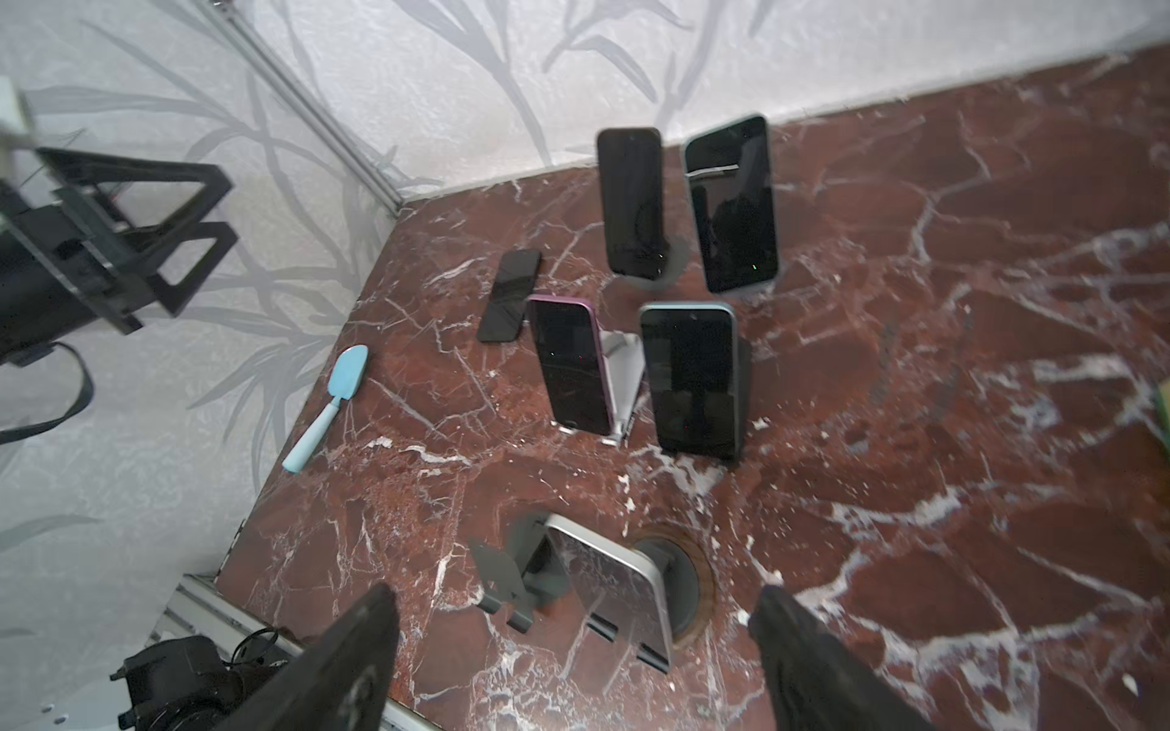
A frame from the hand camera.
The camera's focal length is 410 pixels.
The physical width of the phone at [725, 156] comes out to 2.8 inches.
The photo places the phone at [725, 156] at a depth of 14.1 inches.
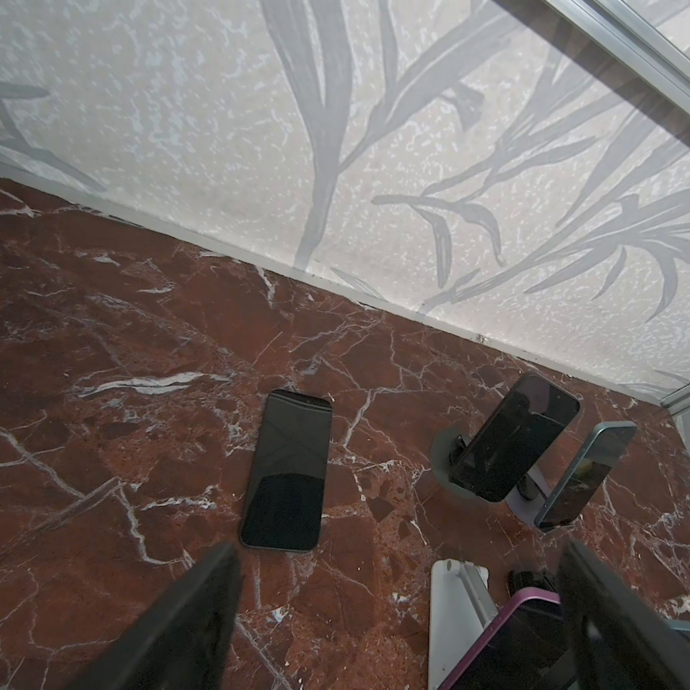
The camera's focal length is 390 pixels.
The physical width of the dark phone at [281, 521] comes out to 2.8 inches.
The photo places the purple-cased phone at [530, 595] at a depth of 10.7 inches.
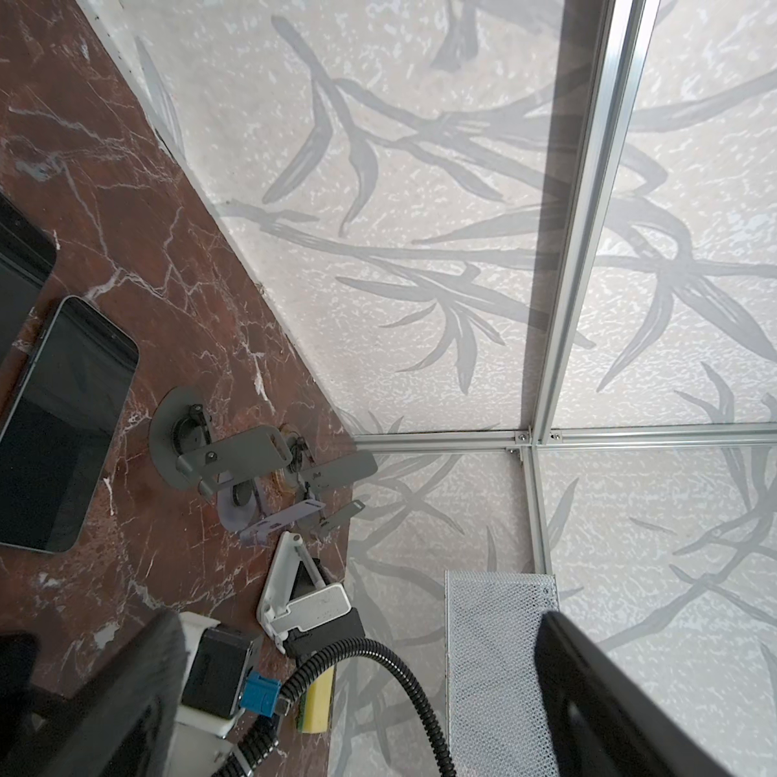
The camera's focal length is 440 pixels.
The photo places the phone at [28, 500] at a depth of 10.2 inches.
